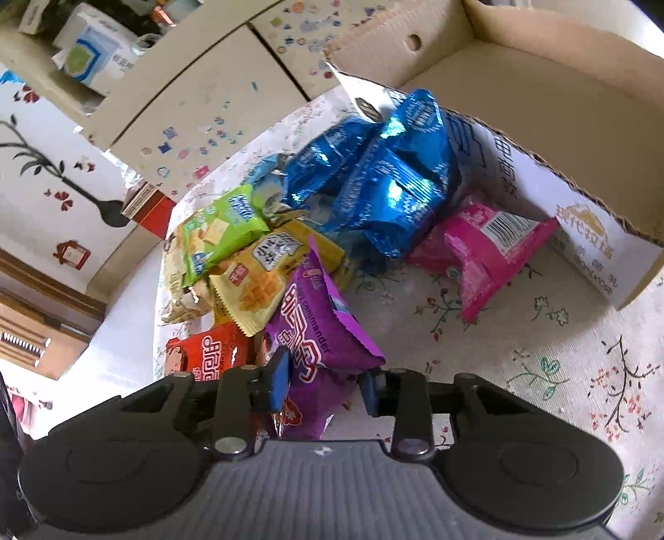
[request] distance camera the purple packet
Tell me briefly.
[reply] Somewhere near 123 mm.
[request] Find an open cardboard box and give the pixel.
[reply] <540, 104>
